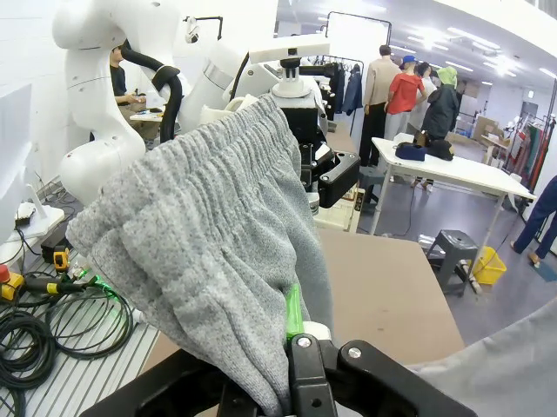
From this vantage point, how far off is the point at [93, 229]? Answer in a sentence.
The distance between the lens and the point at [93, 229] is 73 millimetres.
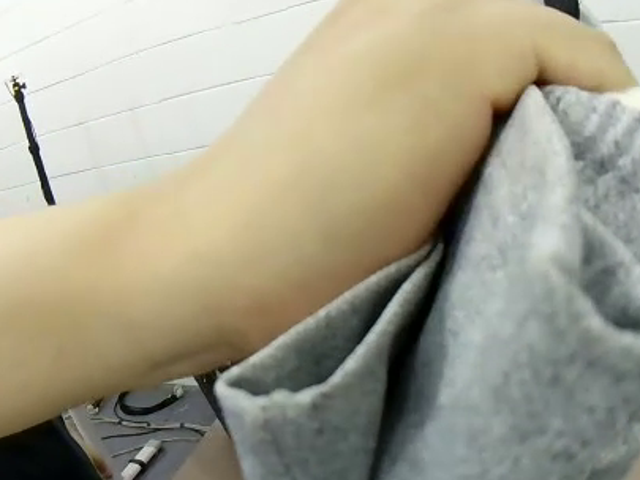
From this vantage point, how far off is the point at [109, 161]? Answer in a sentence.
The distance between the lens and the point at [109, 161] is 2118 millimetres.
